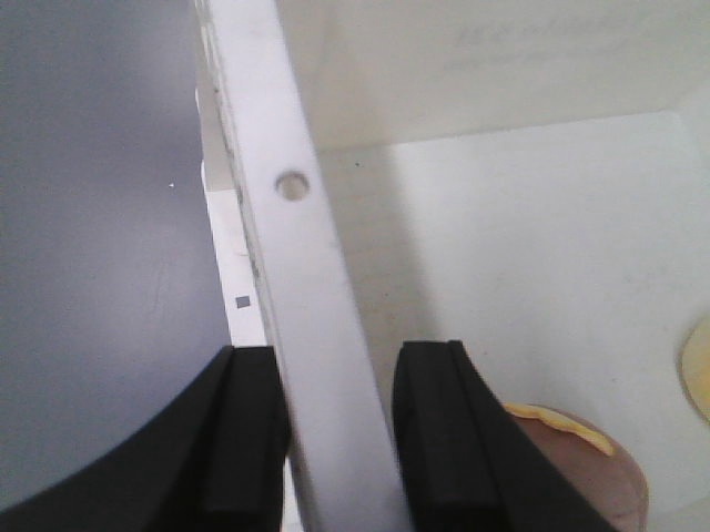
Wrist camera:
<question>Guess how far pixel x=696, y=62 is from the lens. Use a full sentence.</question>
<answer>The range from the camera to pixel x=696, y=62 is 350 millimeters.</answer>
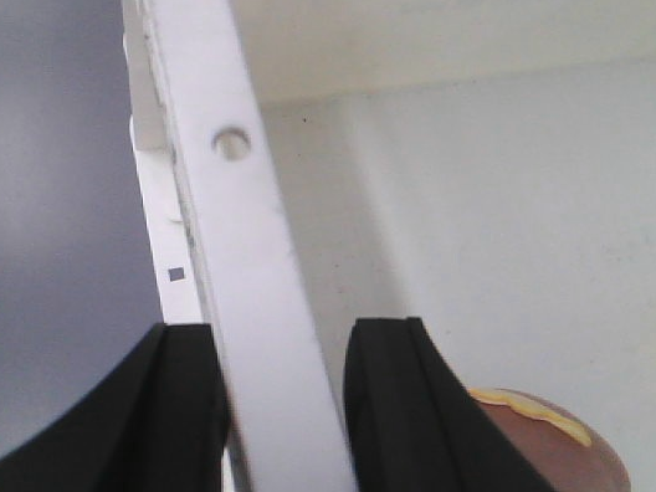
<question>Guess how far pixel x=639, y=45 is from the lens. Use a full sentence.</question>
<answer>The range from the camera to pixel x=639, y=45 is 412 millimeters.</answer>
